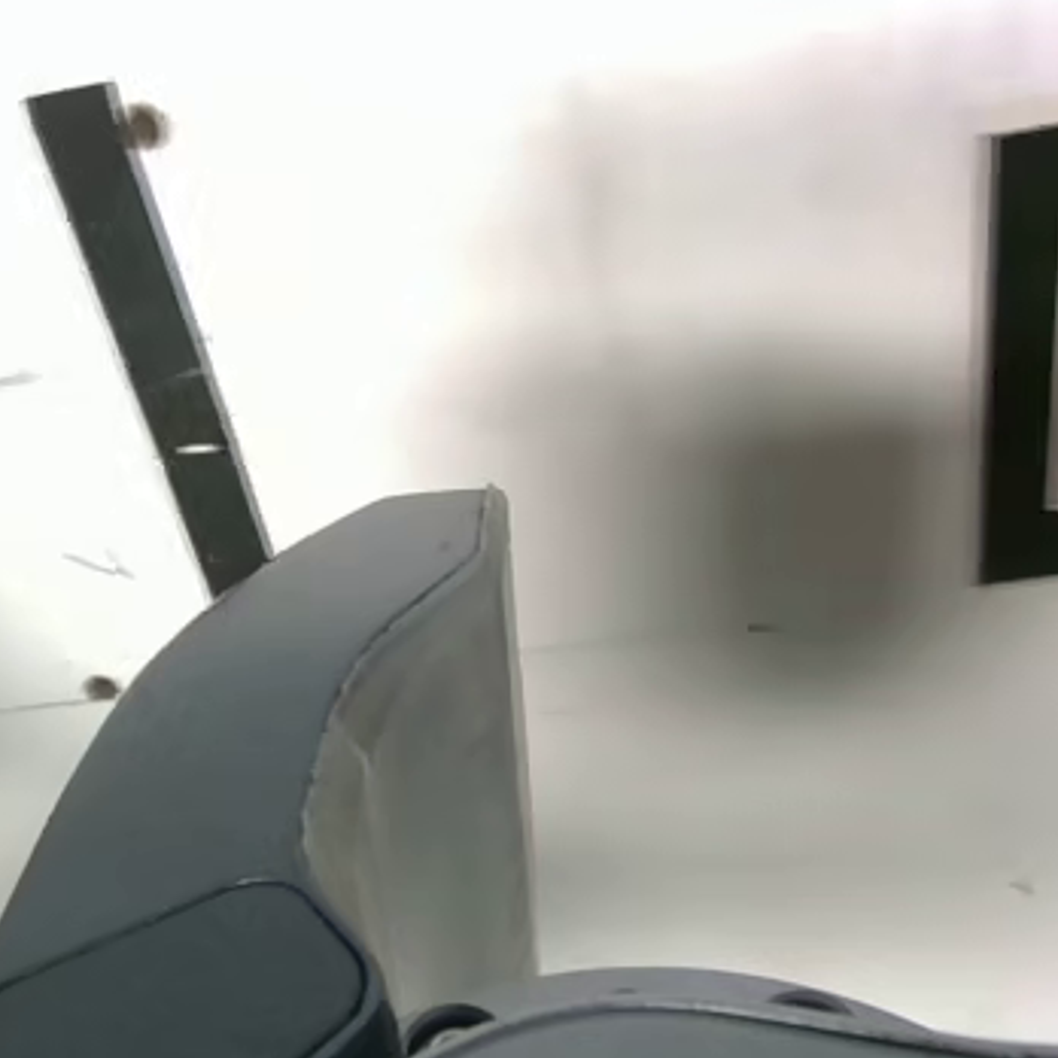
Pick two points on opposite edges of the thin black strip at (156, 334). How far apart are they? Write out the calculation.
True span ≈ 1.9 cm
Opposite edges: (119, 348), (194, 322)
Span in the image = sqrt((194 - 119)^2 + (348 - 322)^2) = 79 px
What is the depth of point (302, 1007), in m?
0.067
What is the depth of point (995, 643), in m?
0.299
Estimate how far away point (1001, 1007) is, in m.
0.374
